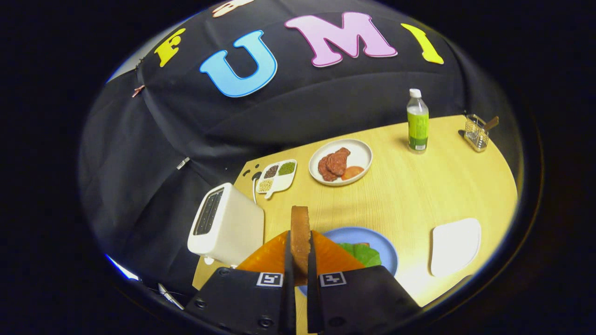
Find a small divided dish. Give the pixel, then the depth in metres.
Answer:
(277, 177), 0.547 metres

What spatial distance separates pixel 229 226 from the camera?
28.0 centimetres

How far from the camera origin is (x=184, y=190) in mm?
731

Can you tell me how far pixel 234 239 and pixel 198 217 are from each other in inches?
4.95

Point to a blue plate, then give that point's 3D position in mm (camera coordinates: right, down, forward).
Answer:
(384, 249), at (159, 169, 229)

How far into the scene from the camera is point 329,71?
427 millimetres

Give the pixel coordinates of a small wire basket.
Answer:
(476, 133)

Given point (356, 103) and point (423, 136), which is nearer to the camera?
point (423, 136)

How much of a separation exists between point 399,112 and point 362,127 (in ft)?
0.620

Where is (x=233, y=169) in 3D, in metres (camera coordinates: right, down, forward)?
(-0.440, -0.033, 0.915)

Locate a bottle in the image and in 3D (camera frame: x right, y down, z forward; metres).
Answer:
(418, 122), at (0.299, -0.152, 0.287)

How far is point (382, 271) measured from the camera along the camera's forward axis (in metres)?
0.060

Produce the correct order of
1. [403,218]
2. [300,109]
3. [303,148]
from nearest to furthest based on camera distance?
[403,218], [300,109], [303,148]

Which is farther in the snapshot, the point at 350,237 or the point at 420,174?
the point at 420,174

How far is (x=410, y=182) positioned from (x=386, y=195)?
79 millimetres

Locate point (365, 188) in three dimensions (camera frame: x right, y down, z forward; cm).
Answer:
(16.4, 4.4, 37.3)

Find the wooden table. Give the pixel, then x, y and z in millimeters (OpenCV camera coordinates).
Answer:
[419,195], at (277, 60, 281)

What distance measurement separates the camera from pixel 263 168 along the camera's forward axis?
669 millimetres

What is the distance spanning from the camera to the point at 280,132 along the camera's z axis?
672 mm

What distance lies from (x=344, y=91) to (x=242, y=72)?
16.30 inches

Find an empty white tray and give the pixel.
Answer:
(455, 246)

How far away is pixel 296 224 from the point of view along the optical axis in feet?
0.440

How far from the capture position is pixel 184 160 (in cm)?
76.2
